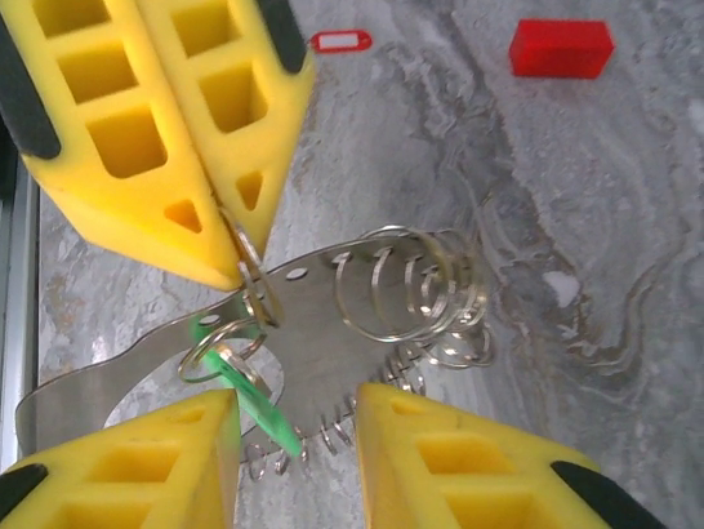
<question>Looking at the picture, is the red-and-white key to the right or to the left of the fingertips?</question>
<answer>right</answer>
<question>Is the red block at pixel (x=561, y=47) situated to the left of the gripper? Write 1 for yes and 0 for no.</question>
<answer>0</answer>
